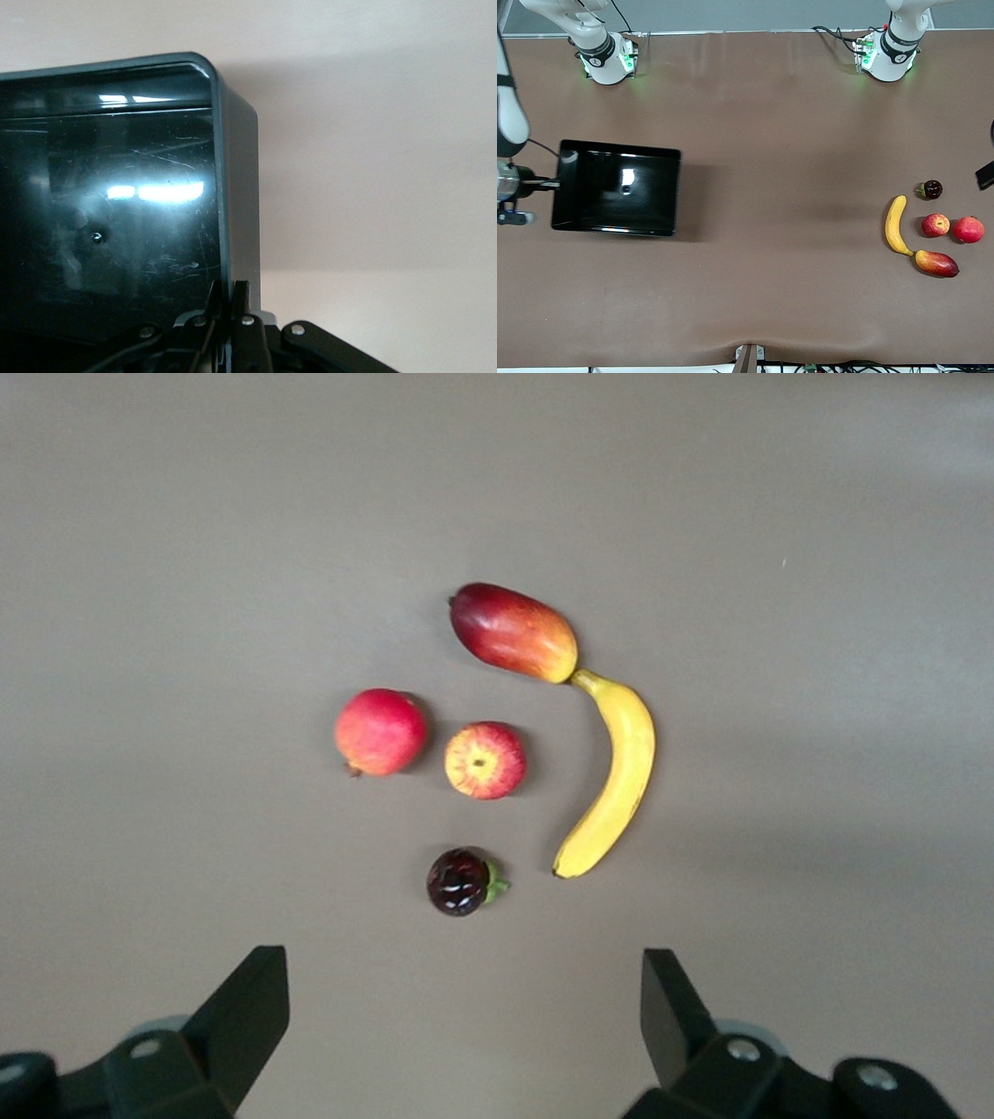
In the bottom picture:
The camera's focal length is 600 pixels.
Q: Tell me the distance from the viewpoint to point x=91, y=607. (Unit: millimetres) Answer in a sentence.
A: The range from the camera to point x=91, y=607 is 614 millimetres.
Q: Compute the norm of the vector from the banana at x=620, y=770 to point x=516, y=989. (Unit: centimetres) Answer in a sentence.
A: The segment joining the banana at x=620, y=770 and point x=516, y=989 has a length of 25.0 centimetres.
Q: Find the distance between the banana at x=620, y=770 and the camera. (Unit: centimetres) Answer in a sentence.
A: The camera sees the banana at x=620, y=770 at a depth of 52.8 centimetres.
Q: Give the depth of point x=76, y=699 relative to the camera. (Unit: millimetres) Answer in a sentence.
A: The distance between the lens and point x=76, y=699 is 628 millimetres.
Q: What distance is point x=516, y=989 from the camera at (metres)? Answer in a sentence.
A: Point x=516, y=989 is at a depth of 0.602 metres.
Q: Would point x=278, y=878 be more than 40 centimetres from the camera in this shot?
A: Yep
